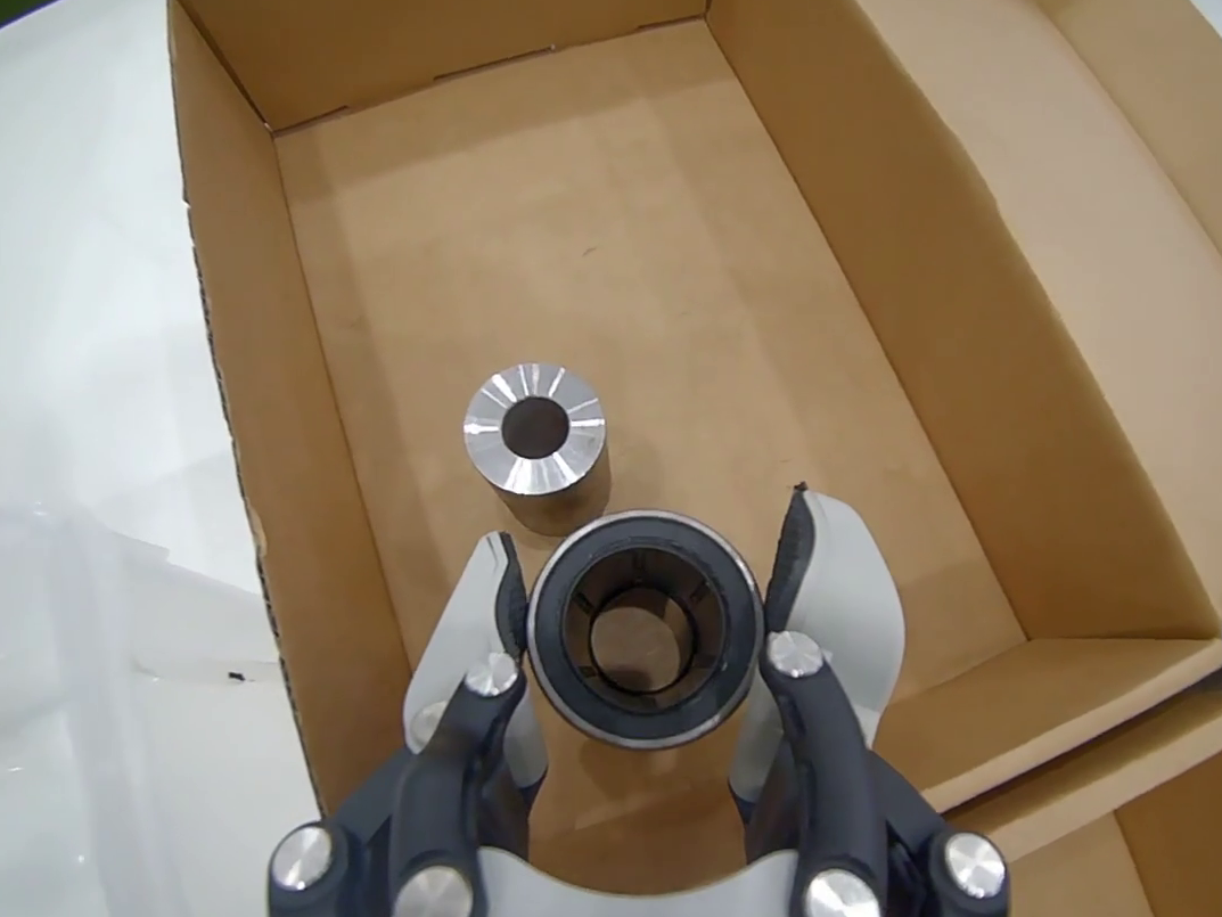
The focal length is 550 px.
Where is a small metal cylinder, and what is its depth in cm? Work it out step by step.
Pixel: (536, 420)
Endpoints: (493, 486), (599, 402)
Apparent size = √((599 - 493)² + (486 - 402)²) = 135 px
Real size ≈ 3.5 cm
Depth = focal length · real size / apparent size = 550 · 3.5 / 135 = 14.3 cm
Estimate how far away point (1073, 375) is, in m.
0.140
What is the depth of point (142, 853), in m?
0.164
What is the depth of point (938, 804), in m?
0.112
